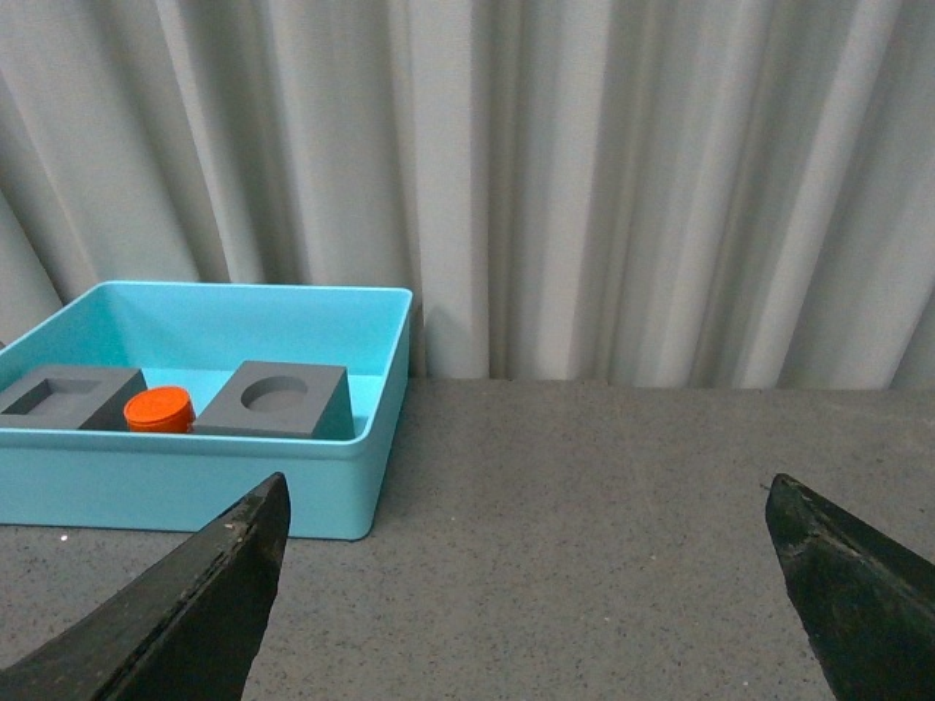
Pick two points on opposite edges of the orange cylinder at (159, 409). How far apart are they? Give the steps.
Physical span ~ 4.8 cm
Edges: (123, 409), (192, 409)
Span in the image = 192 - 123 = 69 px
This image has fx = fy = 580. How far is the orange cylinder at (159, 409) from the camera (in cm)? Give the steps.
Distance from the camera = focal length * physical span / span in the image = 580 * 4.8 / 69 = 40.3 cm
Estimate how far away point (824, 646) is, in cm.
8.5
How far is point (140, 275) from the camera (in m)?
0.58
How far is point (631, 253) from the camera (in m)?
0.59
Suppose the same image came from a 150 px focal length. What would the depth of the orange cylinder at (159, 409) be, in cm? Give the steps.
Distance from the camera = focal length * physical span / span in the image = 150 * 4.8 / 69 = 10.4 cm
